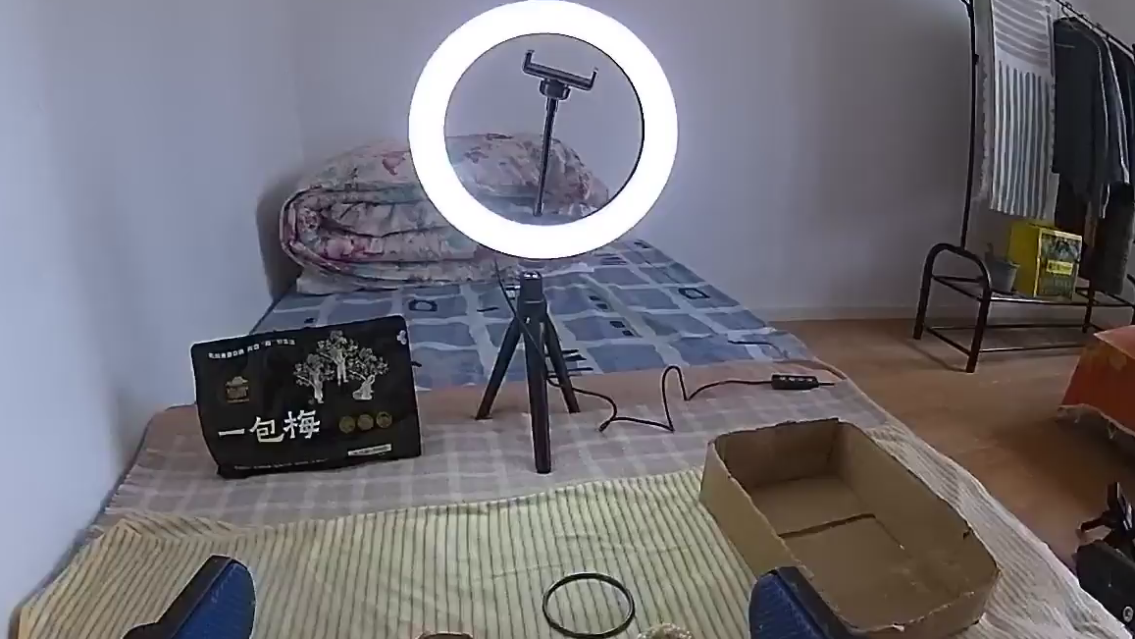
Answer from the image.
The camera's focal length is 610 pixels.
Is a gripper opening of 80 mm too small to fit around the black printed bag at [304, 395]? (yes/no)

Yes

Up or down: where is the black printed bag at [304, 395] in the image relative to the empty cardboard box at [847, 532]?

up

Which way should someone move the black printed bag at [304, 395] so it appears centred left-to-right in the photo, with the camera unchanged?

right

